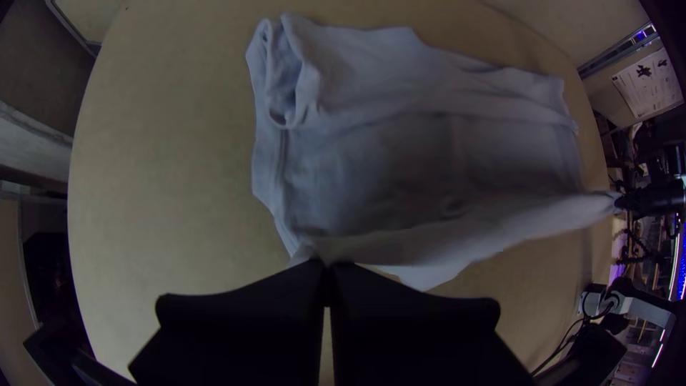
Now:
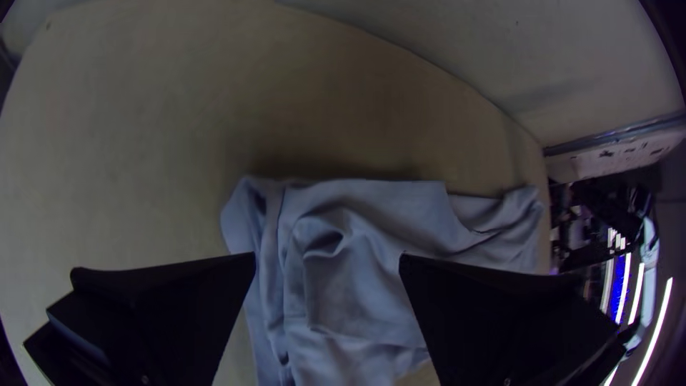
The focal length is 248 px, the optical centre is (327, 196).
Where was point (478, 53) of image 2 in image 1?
out of view
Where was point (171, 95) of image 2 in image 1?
[219, 13]
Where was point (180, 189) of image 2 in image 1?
[224, 46]
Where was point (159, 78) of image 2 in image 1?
[211, 8]
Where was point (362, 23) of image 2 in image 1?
out of view
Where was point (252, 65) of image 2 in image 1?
out of view
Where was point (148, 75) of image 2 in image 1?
[204, 8]
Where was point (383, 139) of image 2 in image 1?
[363, 15]
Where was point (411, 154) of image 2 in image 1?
[391, 23]
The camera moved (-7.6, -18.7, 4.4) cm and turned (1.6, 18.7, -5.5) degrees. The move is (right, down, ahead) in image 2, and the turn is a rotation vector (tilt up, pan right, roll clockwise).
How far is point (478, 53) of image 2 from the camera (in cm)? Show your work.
Match in image 1: out of view, so can't triangulate
Estimated depth ~ 28.4 cm
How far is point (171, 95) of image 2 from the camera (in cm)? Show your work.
Match in image 1: (219, 13)
Lens distortion: too large to triangulate
Estimated depth ~ 15.5 cm
